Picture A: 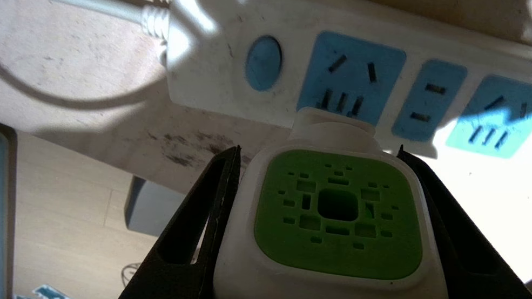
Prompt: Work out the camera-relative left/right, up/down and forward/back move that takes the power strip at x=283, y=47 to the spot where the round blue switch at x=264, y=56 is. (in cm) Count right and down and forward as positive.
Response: (-0.7, 0.3, 0.1)

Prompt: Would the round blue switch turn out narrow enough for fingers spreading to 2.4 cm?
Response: Yes.

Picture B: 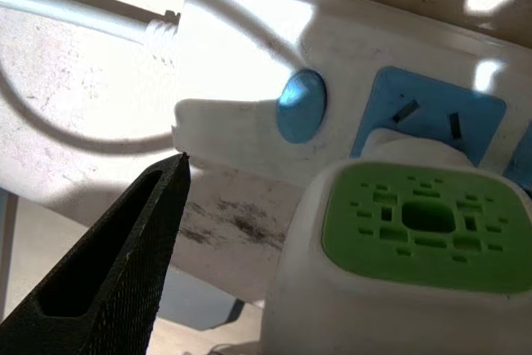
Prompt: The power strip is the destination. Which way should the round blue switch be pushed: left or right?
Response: right

